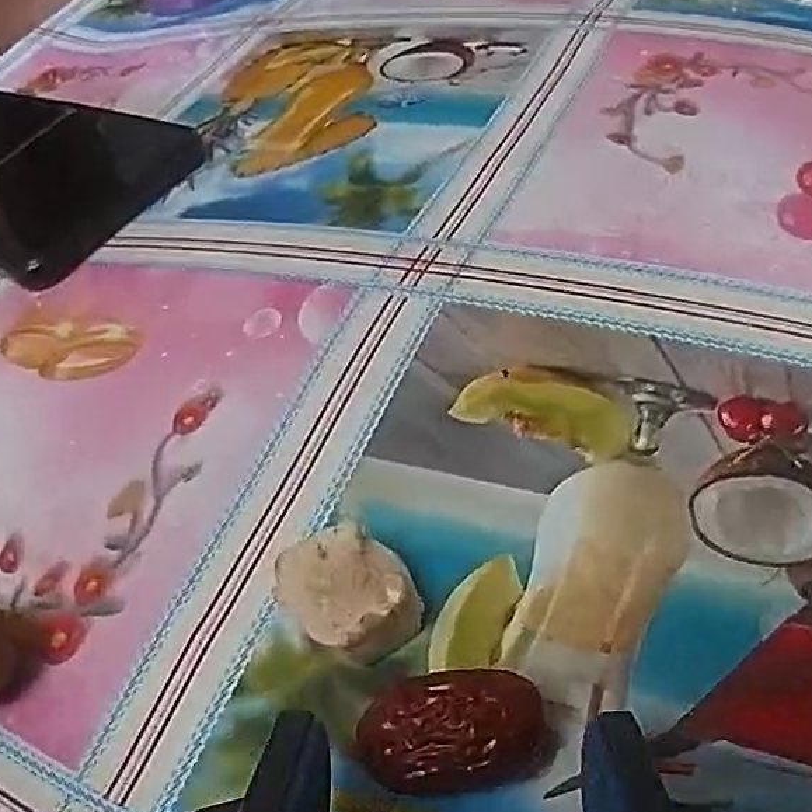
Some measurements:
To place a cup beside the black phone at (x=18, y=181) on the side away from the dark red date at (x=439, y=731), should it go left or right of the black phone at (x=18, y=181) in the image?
left
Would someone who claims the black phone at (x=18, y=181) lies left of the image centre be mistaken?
no
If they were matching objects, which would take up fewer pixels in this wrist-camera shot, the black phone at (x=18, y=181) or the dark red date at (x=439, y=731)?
the black phone
